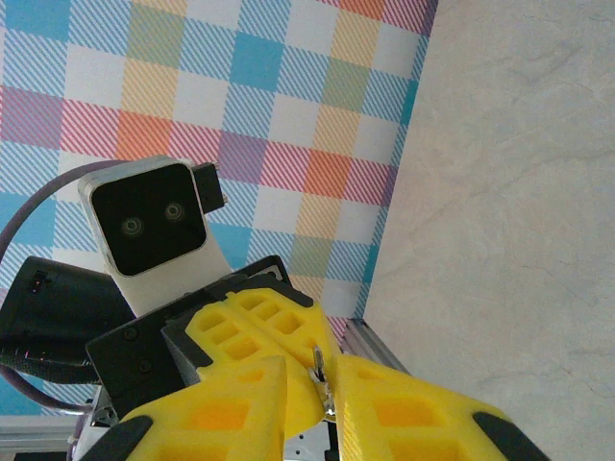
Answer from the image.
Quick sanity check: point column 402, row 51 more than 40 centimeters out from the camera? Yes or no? yes
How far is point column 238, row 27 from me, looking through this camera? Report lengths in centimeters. 66.3 centimeters
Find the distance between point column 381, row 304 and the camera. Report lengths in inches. 28.0 inches
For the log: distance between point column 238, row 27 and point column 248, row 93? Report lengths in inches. 4.4 inches
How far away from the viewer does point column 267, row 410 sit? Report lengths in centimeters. 6.6 centimeters
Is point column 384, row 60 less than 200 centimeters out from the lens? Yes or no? yes
